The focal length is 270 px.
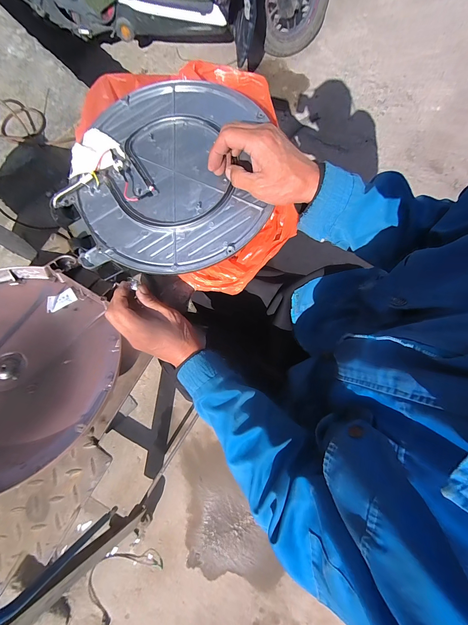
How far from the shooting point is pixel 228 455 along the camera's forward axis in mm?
368

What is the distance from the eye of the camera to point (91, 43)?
1468 mm

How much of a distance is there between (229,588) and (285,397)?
1033 millimetres

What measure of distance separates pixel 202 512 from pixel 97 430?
0.879 meters

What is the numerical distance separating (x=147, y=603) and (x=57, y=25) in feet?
8.819

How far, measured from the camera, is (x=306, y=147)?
1337 mm

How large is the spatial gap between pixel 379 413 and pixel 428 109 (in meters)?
1.855

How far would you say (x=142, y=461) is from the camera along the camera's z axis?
1081mm

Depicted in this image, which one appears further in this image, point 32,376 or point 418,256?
point 32,376

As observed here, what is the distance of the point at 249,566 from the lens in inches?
39.75

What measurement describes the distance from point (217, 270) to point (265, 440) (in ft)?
0.823

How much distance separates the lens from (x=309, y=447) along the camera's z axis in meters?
0.364

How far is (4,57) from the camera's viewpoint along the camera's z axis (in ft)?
3.450

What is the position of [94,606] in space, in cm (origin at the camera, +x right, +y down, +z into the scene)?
(-53.1, 111.7, 101.2)

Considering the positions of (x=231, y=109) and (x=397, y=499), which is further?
(x=231, y=109)

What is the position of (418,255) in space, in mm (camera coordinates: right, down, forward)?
(218, -67, 314)

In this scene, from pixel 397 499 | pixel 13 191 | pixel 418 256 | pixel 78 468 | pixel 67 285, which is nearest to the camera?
pixel 397 499

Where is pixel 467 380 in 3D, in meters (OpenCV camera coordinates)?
(0.165, 0.048, 0.188)

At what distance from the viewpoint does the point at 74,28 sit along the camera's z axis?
141.7 centimetres

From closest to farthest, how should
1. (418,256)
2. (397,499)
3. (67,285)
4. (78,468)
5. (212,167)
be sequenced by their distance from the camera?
(397,499)
(418,256)
(212,167)
(78,468)
(67,285)

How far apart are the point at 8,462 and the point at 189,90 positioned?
58.1cm

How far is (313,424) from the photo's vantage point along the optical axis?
44.3 cm

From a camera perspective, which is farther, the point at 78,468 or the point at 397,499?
the point at 78,468
